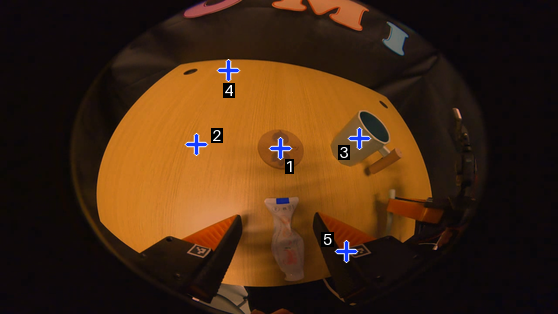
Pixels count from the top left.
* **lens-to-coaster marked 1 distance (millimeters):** 234
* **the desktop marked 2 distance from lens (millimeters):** 207
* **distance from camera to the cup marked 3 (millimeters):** 187
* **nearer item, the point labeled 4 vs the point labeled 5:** point labeled 5
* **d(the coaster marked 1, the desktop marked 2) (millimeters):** 147
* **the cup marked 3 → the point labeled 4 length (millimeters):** 416
